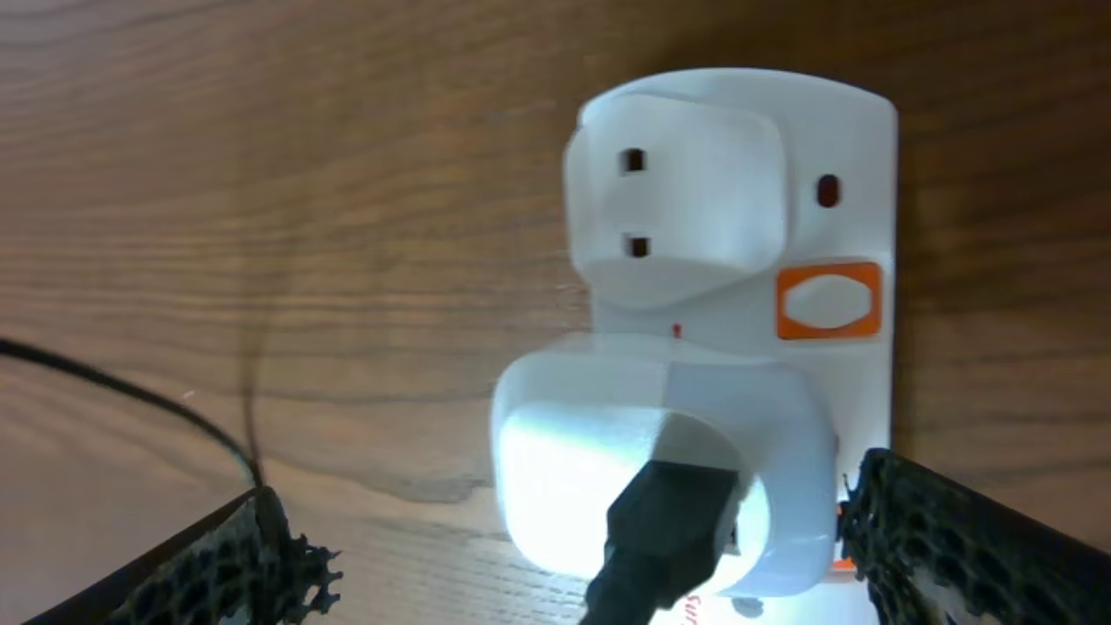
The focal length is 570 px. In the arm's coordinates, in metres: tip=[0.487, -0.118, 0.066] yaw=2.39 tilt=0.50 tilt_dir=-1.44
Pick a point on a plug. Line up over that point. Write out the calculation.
Plug: at (672, 511)
Where the gripper would land: (593, 466)
Gap right in the image: about 0.021 m
Gap up in the image: about 0.006 m, ignoring height (the point only appears below the landing spot because of the viewpoint)
Image right, in the arm's axes = (cos(yaw), sin(yaw)) = (cos(2.39), sin(2.39)) = (-0.731, 0.683)
Image up, in the arm's axes = (-sin(yaw), cos(yaw)) = (-0.683, -0.731)
Move = gap right * image right + gap up * image up = 0.021 * (-0.731, 0.683) + 0.006 * (-0.683, -0.731) = (-0.019, 0.010) m
Goal = tip + move = (0.487, -0.118) + (-0.019, 0.010) = (0.468, -0.108) m
Length of the move = sqrt((-0.019)^2 + 0.010^2) = 0.021 m
Lined up before moving (within 0.02 m)? 0.021 >= 0.02, so no
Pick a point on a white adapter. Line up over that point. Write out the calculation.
White adapter: at (731, 162)
Where the gripper would land: (593, 466)
Gap right in the image: about 0.023 m
Gap up in the image: about 0.064 m
Image right, in the arm's axes = (cos(yaw), sin(yaw)) = (cos(2.39), sin(2.39)) = (-0.731, 0.683)
Image up, in the arm's axes = (-sin(yaw), cos(yaw)) = (-0.683, -0.731)
Move = gap right * image right + gap up * image up = 0.023 * (-0.731, 0.683) + 0.064 * (-0.683, -0.731) = (-0.061, -0.031) m
Goal = tip + move = (0.487, -0.118) + (-0.061, -0.031) = (0.426, -0.149) m
Length of the move = sqrt((-0.061)^2 + (-0.031)^2) = 0.068 m
Lined up before moving (within 0.02 m)? 0.068 >= 0.02, so no
